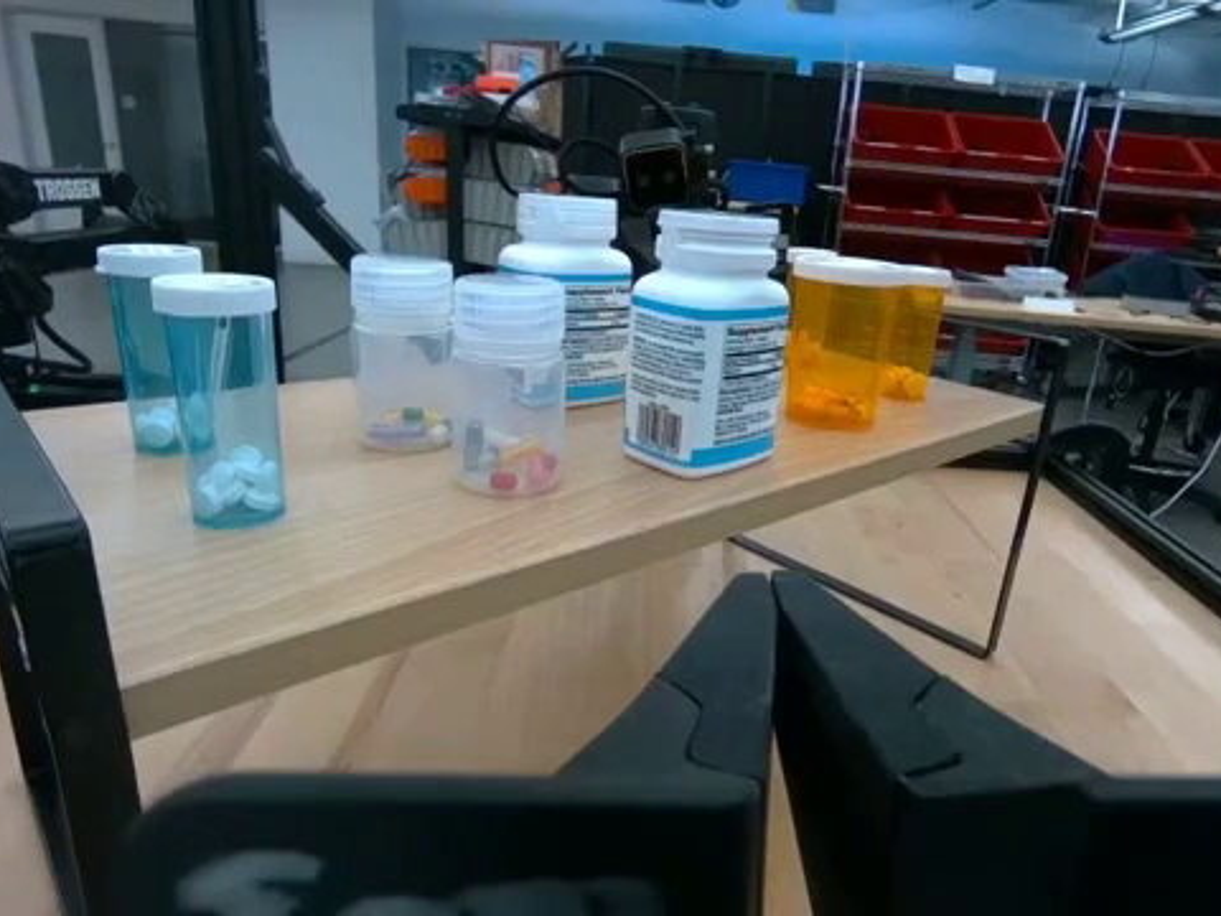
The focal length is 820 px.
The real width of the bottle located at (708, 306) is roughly five centimetres.
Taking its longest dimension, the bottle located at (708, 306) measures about eight centimetres.
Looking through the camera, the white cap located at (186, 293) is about nineteen centimetres away.
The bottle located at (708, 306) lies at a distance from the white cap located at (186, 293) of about fourteen centimetres.
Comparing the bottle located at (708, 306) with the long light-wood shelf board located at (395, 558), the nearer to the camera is the long light-wood shelf board.
